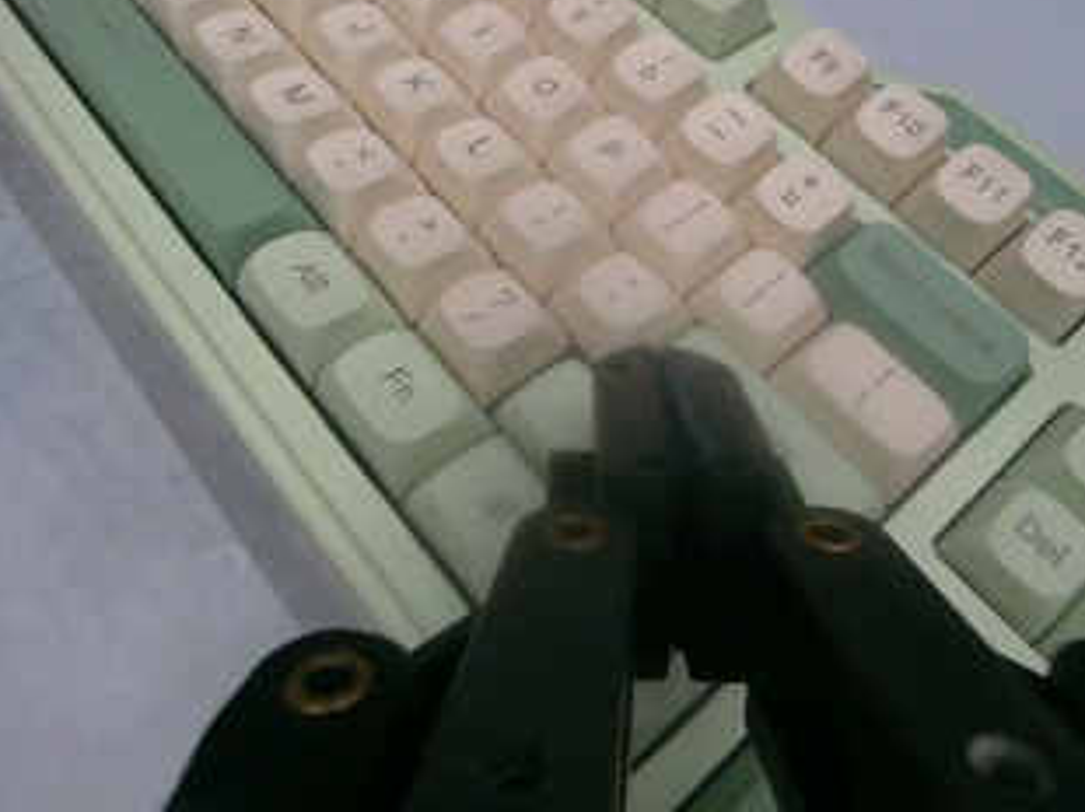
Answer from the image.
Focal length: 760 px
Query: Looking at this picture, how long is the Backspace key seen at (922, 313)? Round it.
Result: About 4 centimetres.
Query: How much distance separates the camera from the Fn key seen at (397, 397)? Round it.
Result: About 11 centimetres.
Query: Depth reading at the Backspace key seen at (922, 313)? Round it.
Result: About 12 centimetres.
